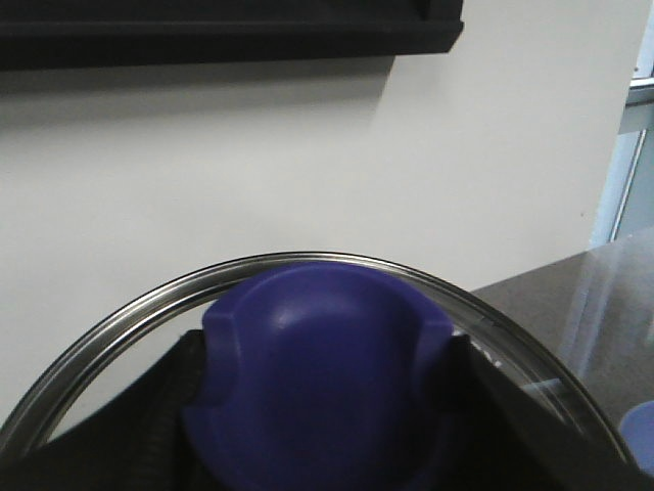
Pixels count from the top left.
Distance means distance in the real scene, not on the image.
Euclidean distance the point at [400, 202] to the point at [6, 439]: 42 centimetres
the point at [263, 220]–the point at [341, 243] distance: 9 centimetres
the point at [567, 449] to the point at [34, 21] dist: 28 centimetres
extra depth of the point at [400, 202] over the point at [263, 220]: 8 centimetres
the point at [567, 449] compared to the point at [341, 243], nearer: The point at [567, 449]
the point at [34, 21] depth estimate: 25 centimetres
sensor-to-point at [169, 224] distance: 40 centimetres
